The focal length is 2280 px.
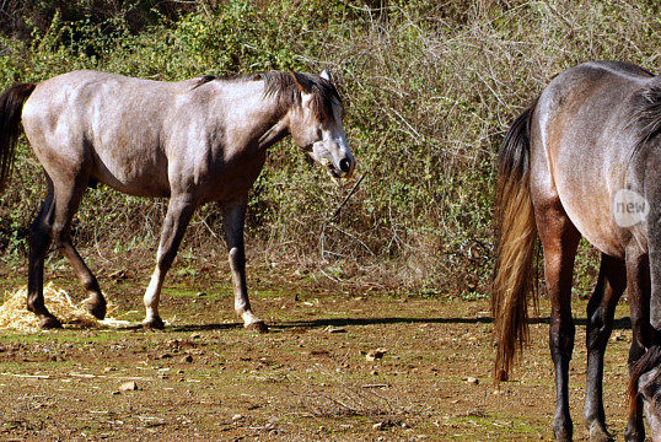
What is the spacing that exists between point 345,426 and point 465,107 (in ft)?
32.7

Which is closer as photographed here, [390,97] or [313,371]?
[313,371]

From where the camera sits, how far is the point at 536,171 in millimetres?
10500

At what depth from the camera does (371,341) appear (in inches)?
641

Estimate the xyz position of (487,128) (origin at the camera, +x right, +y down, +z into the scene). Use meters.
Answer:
(1.39, -0.83, 20.25)

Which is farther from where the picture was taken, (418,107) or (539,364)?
(418,107)

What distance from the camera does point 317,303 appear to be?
2000 centimetres

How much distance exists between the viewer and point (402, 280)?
839 inches

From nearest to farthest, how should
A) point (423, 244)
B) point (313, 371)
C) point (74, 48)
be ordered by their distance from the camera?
point (313, 371), point (423, 244), point (74, 48)

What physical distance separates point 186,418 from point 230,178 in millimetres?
6294

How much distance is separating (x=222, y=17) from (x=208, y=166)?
681 cm

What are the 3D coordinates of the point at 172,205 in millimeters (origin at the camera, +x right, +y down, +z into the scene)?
(-1188, -116, 17196)

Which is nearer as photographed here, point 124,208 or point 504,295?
point 504,295

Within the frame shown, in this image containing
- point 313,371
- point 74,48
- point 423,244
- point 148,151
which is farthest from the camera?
point 74,48

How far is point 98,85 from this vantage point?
1786 cm

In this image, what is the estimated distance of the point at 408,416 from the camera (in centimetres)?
1144

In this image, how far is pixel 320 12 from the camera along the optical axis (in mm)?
24563

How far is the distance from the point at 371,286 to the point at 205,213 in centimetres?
292

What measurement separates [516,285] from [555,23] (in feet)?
33.1

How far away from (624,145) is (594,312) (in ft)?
5.71

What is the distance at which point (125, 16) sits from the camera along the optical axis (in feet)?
117

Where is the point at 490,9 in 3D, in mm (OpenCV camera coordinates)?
(1792, -2369, 25416)

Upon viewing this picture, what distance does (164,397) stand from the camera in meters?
12.2
